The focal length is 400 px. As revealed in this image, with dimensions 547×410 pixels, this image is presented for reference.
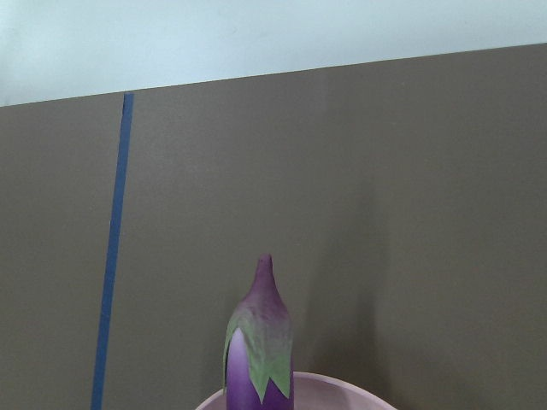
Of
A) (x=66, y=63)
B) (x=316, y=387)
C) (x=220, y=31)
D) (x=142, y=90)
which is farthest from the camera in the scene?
(x=66, y=63)

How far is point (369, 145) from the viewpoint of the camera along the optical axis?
0.890ft

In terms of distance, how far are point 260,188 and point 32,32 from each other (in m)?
0.45

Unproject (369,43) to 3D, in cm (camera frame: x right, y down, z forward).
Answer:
(8.9, -15.0, 36.6)

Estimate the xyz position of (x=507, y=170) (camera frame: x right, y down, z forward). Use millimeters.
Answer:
(143, -22, 242)

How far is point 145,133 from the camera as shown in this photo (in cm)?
33.4

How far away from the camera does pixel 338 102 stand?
0.28 m

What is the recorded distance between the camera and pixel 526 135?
0.24 m

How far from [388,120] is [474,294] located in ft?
0.41

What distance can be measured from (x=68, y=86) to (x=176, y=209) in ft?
0.95

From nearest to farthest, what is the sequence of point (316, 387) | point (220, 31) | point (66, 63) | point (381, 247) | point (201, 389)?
point (316, 387), point (381, 247), point (201, 389), point (220, 31), point (66, 63)

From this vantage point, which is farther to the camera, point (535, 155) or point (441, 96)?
point (441, 96)

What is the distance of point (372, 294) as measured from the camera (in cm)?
25.7

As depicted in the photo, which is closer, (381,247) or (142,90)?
(381,247)

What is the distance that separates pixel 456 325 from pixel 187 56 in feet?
1.21

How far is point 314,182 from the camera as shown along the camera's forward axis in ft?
0.92

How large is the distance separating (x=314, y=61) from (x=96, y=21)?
0.30 metres

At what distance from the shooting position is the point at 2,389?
0.35 meters

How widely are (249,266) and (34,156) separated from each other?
24.3cm

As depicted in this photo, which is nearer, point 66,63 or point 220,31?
point 220,31

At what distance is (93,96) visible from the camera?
0.36m

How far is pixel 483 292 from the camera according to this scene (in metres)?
0.24

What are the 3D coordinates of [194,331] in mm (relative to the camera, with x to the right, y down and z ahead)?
(-59, 93, 294)
